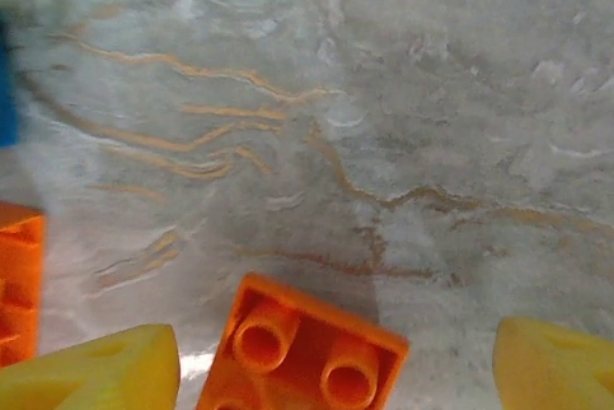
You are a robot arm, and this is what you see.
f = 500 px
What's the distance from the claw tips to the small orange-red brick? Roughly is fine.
0.01 m
